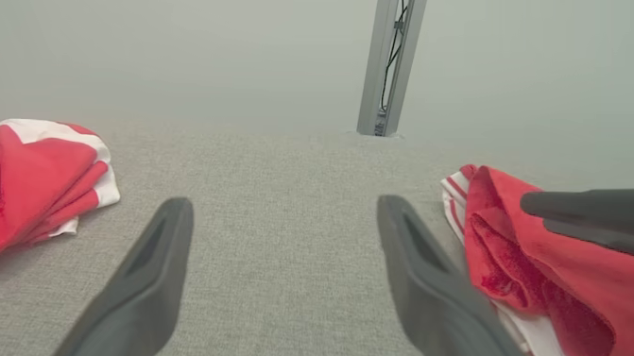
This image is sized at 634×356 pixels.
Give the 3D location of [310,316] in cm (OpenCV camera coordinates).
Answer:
(-0.4, 7.5, 24.9)

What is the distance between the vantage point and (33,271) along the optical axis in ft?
0.84

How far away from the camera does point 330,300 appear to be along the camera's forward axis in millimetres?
260

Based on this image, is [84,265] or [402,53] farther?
[402,53]

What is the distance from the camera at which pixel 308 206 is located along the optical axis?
341 millimetres

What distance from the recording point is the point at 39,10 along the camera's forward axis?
72.5cm

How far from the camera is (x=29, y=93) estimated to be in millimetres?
797

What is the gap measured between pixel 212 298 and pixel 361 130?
599 mm

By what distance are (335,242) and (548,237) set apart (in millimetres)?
124

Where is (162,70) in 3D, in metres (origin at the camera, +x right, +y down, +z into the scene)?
(-0.261, -0.182, 0.770)

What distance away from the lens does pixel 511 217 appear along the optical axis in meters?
0.27

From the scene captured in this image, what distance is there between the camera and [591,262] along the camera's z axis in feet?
0.81

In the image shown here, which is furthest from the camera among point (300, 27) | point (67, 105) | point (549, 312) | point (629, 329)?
point (67, 105)

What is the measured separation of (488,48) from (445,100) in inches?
4.08

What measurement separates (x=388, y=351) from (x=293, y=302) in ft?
0.19

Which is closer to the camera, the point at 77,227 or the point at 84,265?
the point at 84,265

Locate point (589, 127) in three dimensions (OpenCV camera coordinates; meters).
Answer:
(0.459, -0.085, 0.804)

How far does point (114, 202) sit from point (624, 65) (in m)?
0.79

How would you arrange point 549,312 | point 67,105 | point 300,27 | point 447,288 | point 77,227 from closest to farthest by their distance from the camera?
point 447,288 → point 549,312 → point 77,227 → point 300,27 → point 67,105

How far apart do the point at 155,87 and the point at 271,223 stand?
0.56 m

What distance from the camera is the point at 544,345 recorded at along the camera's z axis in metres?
0.23

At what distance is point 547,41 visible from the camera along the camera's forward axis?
738 millimetres

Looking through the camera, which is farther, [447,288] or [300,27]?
[300,27]
